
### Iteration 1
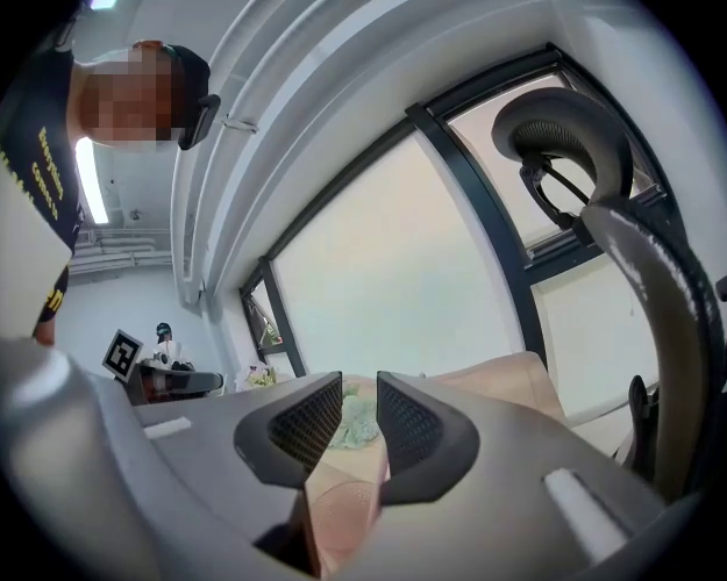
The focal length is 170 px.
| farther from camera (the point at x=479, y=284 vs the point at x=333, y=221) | point at x=333, y=221 |
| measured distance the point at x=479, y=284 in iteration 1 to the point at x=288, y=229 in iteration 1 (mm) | 1326 |

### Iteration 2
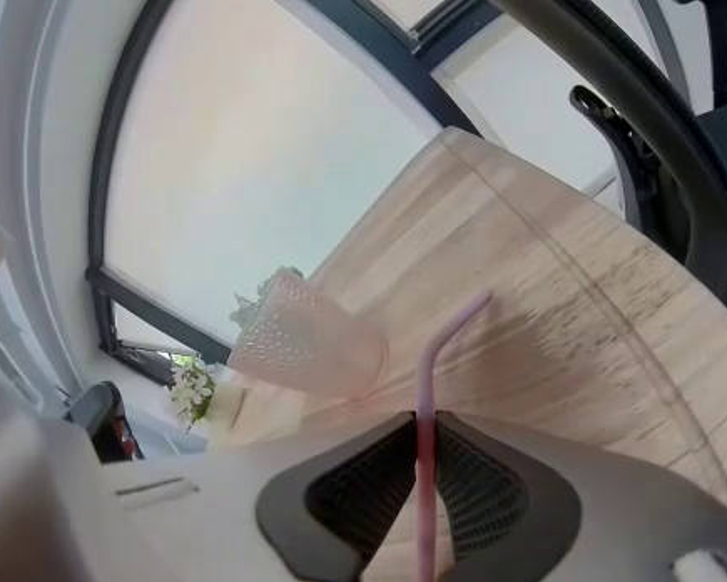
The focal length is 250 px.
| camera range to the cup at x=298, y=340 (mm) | 167 |
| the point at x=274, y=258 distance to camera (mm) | 1113 |
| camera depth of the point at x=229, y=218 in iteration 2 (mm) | 1004 |
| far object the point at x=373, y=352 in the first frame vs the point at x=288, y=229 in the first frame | point at x=288, y=229 in the first frame |
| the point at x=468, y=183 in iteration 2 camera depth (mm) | 232 |
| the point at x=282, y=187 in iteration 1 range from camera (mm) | 849 |
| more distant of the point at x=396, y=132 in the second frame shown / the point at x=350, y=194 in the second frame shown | point at x=350, y=194 in the second frame shown |
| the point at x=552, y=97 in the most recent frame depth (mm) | 554 |
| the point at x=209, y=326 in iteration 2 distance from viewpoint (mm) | 1445 |
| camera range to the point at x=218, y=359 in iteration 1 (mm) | 2036 |
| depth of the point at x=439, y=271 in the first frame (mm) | 767 |
